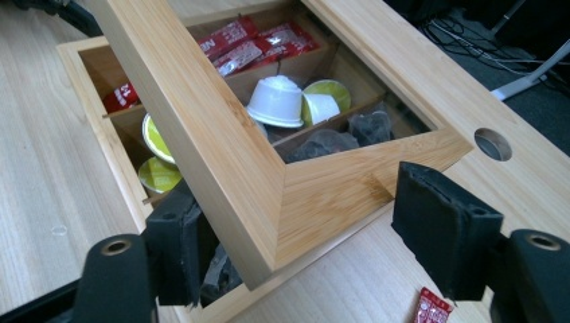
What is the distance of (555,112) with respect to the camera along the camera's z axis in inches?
60.26

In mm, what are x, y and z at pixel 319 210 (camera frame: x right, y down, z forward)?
(10, 14, 86)

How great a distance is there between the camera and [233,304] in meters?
0.146

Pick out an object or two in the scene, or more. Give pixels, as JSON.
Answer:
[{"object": "raised glass-paned bamboo lid", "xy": [222, 135]}]

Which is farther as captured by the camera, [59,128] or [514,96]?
[514,96]

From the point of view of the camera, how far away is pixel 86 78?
0.666 ft

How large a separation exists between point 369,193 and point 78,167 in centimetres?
24.7

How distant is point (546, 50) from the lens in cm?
169.2

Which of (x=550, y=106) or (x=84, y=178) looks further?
(x=550, y=106)

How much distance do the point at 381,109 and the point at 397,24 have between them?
0.288m

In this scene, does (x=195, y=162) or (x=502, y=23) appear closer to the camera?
(x=195, y=162)

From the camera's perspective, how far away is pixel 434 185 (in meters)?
0.081

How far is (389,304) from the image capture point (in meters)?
0.236

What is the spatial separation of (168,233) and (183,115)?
0.033 metres

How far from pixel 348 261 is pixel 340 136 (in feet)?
0.357

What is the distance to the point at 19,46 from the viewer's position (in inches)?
11.78

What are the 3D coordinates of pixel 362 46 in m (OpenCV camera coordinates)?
(0.074, -0.109, 0.273)

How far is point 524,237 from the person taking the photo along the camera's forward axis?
0.063 meters
